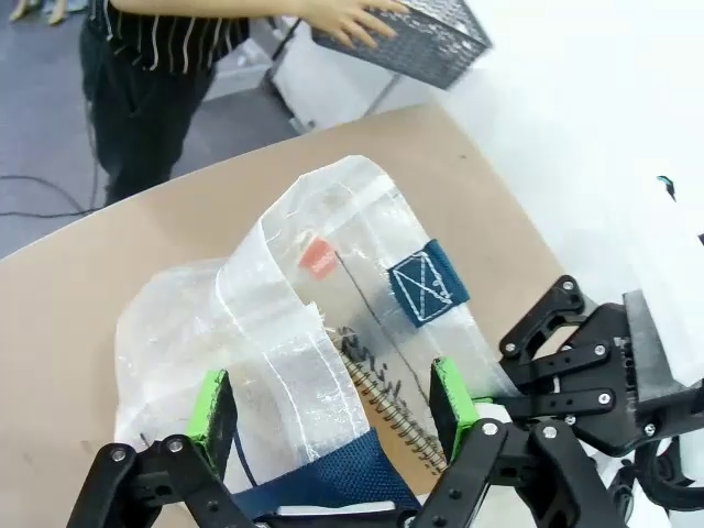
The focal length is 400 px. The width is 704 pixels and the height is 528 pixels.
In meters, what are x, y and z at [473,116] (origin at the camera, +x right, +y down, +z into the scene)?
(0.451, -0.569, 1.358)

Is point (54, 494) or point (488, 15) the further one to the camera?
point (488, 15)

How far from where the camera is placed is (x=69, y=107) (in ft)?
4.182

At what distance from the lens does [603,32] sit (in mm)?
896

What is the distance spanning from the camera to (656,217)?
1004mm

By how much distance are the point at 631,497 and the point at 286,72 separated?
2299 mm

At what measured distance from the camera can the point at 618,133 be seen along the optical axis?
3.291 feet

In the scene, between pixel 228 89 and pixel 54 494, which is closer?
pixel 54 494

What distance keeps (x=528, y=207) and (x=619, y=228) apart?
1.156 feet

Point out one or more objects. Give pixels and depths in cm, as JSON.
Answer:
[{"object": "navy strap", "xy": [342, 484], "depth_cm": 13.2}]

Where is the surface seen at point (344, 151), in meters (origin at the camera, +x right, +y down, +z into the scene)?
(-0.010, -0.176, 0.576)

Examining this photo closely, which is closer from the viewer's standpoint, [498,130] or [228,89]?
[498,130]

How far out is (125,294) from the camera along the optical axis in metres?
0.334

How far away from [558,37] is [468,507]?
1.381 meters

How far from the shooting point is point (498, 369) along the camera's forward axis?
200 millimetres

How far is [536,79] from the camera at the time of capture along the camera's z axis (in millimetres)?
1123

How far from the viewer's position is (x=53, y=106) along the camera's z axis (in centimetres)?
123.4

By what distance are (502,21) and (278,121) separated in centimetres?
115.1
